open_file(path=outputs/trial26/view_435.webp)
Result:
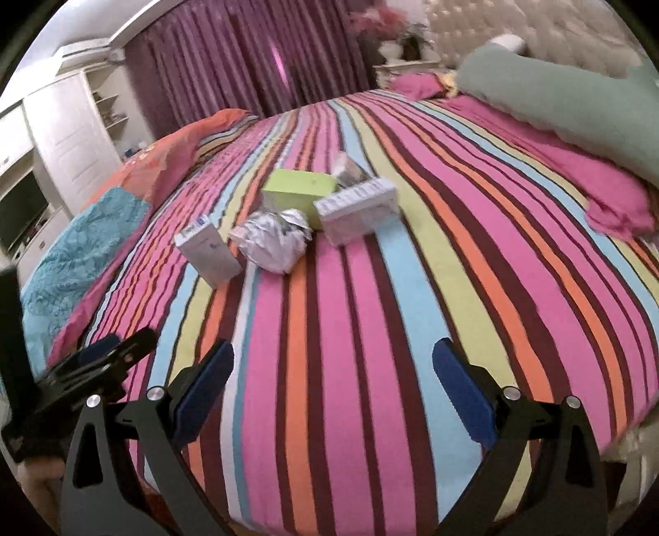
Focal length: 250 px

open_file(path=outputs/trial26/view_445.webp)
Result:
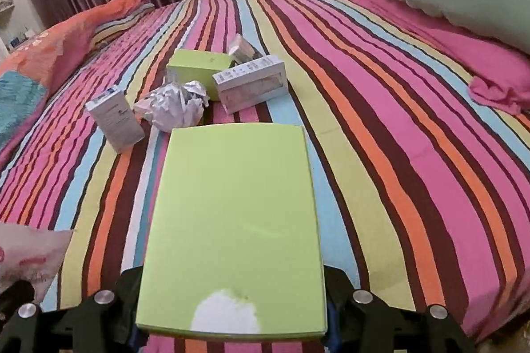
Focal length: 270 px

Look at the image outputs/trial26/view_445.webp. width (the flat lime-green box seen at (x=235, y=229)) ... 55 mm.
